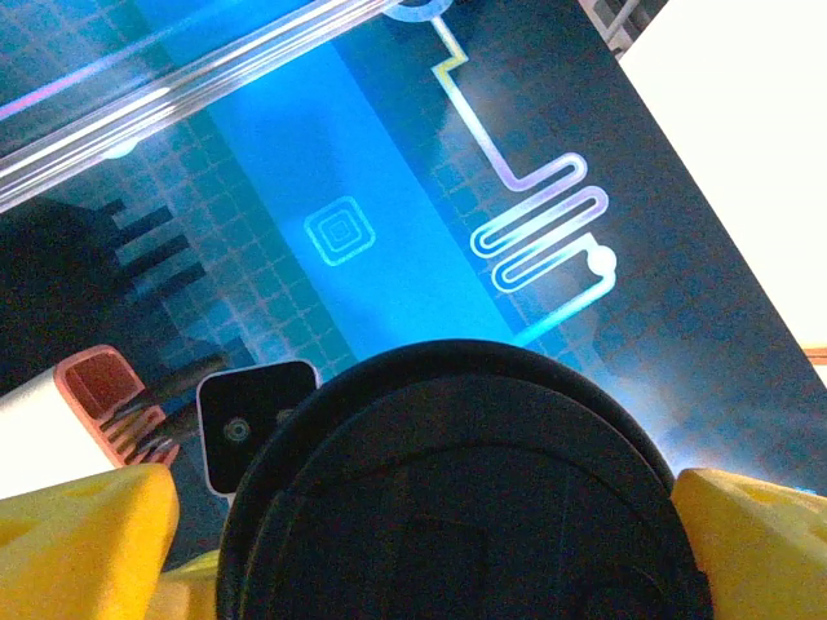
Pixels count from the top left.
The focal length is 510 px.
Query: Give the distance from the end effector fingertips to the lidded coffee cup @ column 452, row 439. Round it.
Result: 2 cm.
